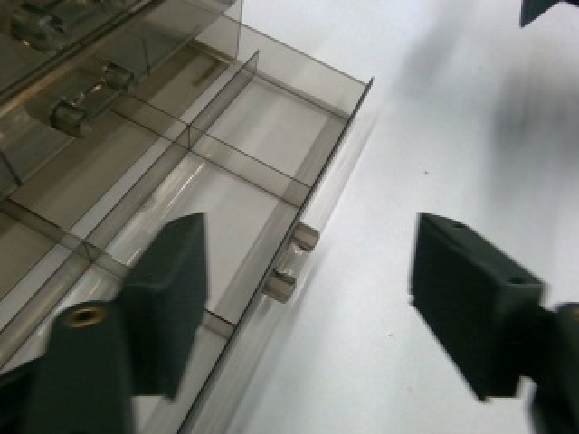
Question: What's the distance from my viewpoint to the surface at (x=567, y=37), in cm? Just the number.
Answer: 34.7

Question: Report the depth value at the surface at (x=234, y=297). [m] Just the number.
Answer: 0.166

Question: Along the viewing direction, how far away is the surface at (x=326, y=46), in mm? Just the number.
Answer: 271

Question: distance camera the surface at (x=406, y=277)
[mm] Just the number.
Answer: 188

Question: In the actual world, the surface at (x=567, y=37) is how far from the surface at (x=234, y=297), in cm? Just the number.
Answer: 37.3

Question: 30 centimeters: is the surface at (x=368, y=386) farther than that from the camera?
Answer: no

